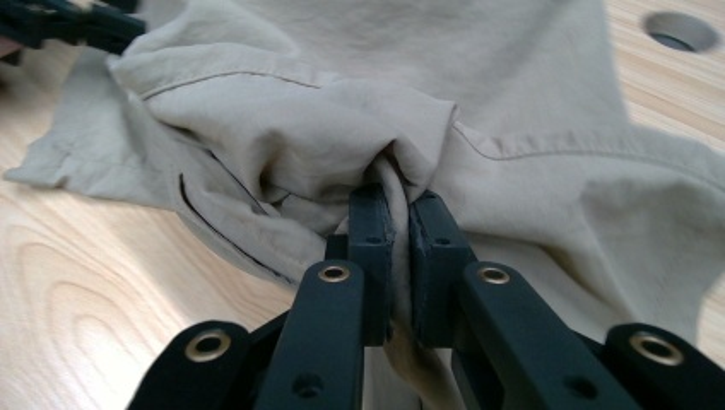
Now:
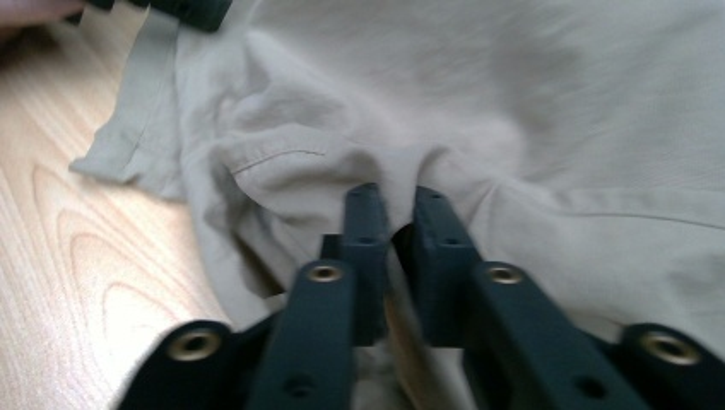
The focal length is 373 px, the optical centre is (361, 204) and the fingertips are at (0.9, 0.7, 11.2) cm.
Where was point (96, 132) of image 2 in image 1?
[30, 145]
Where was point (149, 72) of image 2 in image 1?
[82, 93]
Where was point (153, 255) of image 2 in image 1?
[96, 254]
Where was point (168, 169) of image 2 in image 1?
[94, 170]
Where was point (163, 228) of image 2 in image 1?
[103, 229]
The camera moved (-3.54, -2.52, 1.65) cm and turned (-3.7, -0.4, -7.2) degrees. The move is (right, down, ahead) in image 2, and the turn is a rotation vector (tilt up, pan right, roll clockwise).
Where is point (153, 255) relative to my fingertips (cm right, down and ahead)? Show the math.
Match in image 1: (96, 254)
Lens distortion: small
Corrected for the turn = (96, 254) rotated by (3.7, 0.4, 7.2) degrees = (98, 196)
Shift in y = 196 - 255 = -59 px
Pixels from centre = 196 - 204 = -8 px
Depth = (focal length · move down - pixels from centre · move ahead) / shift = (373 · (-2.52) - (-8) · 1.65) / (-59) = (-939.96 - (-13.2)) / (-59) = -926.76 / (-59) = 15.7 cm
Right of the camera ≈ -8.9 cm
Down from the camera ≈ 2.2 cm
Offset = (right, down, depth) - fingertips = (-8.9, 2.2, 15.7) - (0.9, 0.7, 11.2) = (-9.8, 1.5, 4.5) cm
Would the fingertips close on that exact spot? no
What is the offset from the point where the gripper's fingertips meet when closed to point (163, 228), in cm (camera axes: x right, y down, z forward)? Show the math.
Match in image 1: (103, 229)
Lens distortion: small
Corrected for the turn = (103, 229) rotated by (3.7, 0.4, 7.2) degrees = (107, 173)
Shift in x = 107 - 163 = -56 px
Pixels from centre = 107 - 361 = -254 px
Depth = (focal length · move right - pixels from centre · move ahead) / shift = (373 · (-3.54) - (-254) · 1.65) / (-56) = (-1320.42 - (-419.1)) / (-56) = -901.32 / (-56) = 16.1 cm
Right of the camera = (x - centre x) · depth / focal length = (163 - 361) · 16.1 / 373 = -8.5 cm
Down from the camera = (y - centre y) · depth / focal length = (228 - 204) · 16.1 / 373 = 1.0 cm
Offset = (right, down, depth) - fingertips = (-8.5, 1.0, 16.1) - (0.9, 0.7, 11.2) = (-9.4, 0.3, 4.9) cm
Would the fingertips close on that exact spot? no
